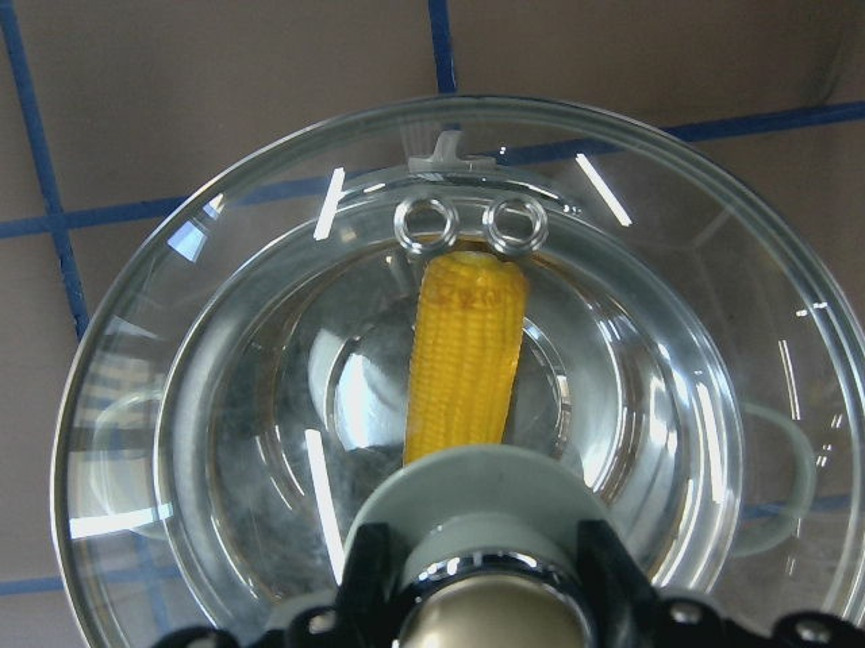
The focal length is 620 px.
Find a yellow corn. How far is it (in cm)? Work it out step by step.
Pixel: (473, 293)
Edges: (413, 353), (515, 366)
Size in the image = sqrt((515 - 413)^2 + (366 - 353)^2) = 103 px
Actual size ≈ 4.7 cm
Distance = focal length * actual size / size in the image = 620 * 4.7 / 103 = 28.3 cm
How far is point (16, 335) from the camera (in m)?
0.38
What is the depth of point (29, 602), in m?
0.42
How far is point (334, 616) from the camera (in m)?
0.11
